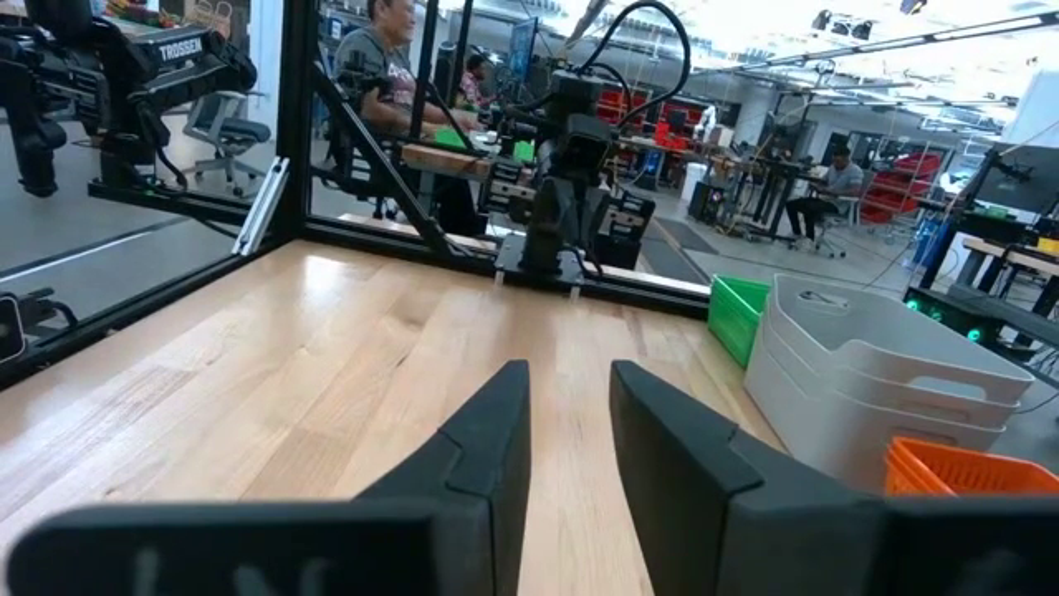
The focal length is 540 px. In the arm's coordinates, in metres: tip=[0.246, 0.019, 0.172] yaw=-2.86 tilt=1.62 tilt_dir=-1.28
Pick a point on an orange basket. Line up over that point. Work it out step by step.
Orange basket: pixel (977, 471)
Where the gripper would land: below the picture
Gap right in the picture ≈ 0.355 m
Gap up in the picture ≈ 0.239 m
Picture right, in the arm's axes = (cos(yaw), sin(yaw)) = (cos(-2.86), sin(-2.86)) = (-0.961, -0.278)
Picture up, in the arm's axes = (-sin(yaw), cos(yaw)) = (0.278, -0.961)
Move = gap right × picture right + gap up × picture up = 0.355 × (-0.961, -0.278) + 0.239 × (0.278, -0.961) = (-0.275, -0.328) m
Target = tip + move = (0.246, 0.019) + (-0.275, -0.328) = (-0.029, -0.309) m
Distance to move = √((-0.275)² + (-0.328)²) = 0.428 m
Lined up already (within 0.02 m)? 0.428 ≥ 0.02, so no
